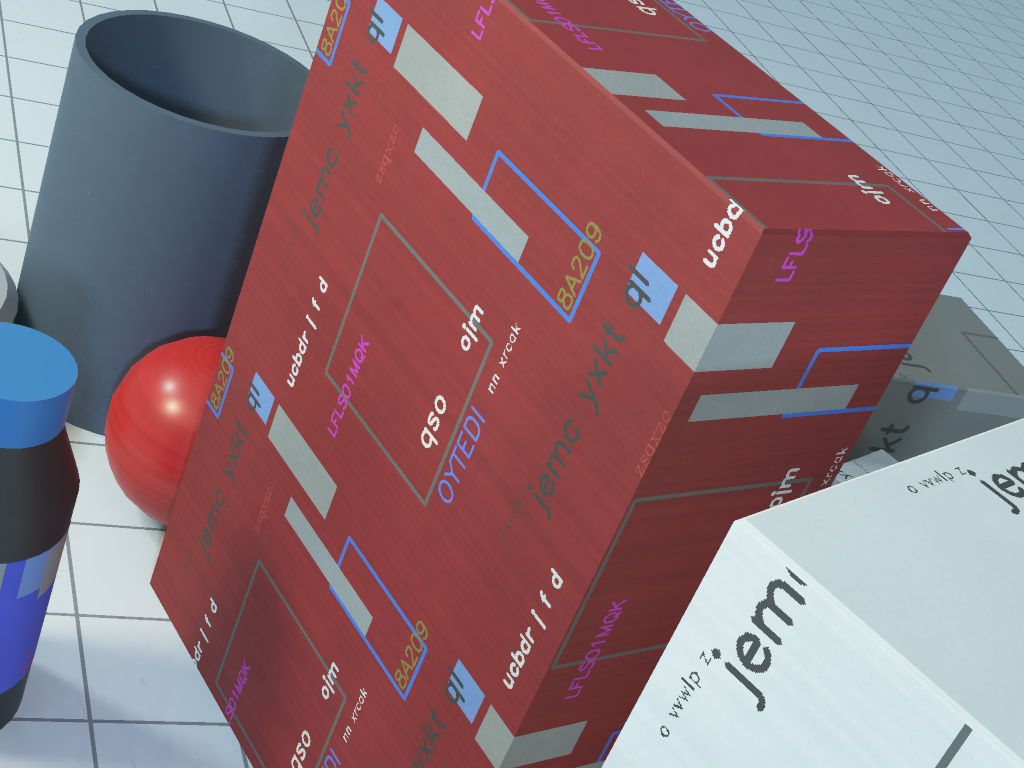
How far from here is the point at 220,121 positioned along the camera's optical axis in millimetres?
541

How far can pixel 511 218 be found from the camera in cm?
32.7

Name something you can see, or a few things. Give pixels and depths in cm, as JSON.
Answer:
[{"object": "mug", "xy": [152, 191], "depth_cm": 47.1}]

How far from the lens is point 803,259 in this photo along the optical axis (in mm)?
285

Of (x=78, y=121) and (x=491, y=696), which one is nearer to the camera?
(x=491, y=696)

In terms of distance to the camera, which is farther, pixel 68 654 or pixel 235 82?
pixel 235 82

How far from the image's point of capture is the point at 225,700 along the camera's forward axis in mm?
433

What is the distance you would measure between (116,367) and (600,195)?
243mm

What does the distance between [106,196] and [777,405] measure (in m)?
0.245

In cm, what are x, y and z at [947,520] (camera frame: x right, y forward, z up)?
(5.8, 21.7, -1.8)

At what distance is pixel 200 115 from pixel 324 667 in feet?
0.735

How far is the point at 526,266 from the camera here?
0.324 meters

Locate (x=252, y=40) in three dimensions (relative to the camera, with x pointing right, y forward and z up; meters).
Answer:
(-0.084, 0.525, 0.111)

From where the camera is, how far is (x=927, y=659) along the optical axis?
188 mm

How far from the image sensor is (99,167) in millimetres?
473

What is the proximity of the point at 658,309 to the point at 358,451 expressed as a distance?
0.348 feet

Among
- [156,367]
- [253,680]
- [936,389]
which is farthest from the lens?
[936,389]

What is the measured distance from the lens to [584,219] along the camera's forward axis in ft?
1.015
